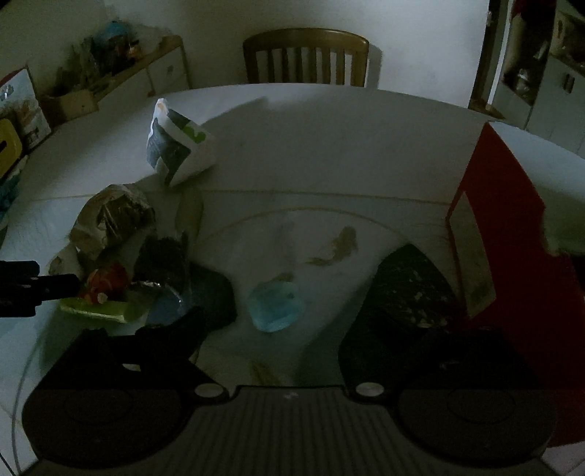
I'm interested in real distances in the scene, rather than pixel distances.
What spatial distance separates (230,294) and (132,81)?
820 millimetres

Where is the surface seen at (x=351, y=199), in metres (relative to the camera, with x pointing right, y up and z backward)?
(0.058, 0.044, -0.252)

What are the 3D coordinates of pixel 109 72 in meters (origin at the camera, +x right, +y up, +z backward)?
(-0.639, 0.608, -0.662)

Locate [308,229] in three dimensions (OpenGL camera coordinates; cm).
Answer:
(1.6, 1.3, -23.2)

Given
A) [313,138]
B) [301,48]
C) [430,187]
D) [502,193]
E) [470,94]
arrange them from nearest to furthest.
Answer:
[502,193] → [430,187] → [313,138] → [301,48] → [470,94]

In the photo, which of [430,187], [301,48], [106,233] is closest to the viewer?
[106,233]

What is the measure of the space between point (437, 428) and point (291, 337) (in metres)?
0.143

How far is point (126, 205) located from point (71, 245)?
0.078m

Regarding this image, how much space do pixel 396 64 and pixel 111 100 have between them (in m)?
1.050

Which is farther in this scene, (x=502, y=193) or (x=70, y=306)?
(x=70, y=306)

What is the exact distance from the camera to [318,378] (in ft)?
0.521

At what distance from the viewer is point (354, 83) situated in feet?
2.886

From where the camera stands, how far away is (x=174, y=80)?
2.892 feet

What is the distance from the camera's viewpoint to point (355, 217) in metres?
0.238

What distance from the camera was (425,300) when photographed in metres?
0.186

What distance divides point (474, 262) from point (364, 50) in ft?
3.011

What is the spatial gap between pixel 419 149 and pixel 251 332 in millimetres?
289

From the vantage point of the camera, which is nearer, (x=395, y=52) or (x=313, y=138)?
(x=313, y=138)

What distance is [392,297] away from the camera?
0.623 feet

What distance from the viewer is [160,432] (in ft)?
0.128

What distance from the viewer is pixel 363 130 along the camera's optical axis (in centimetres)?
32.9

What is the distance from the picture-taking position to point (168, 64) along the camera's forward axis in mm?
802

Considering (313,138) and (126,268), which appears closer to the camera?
(126,268)
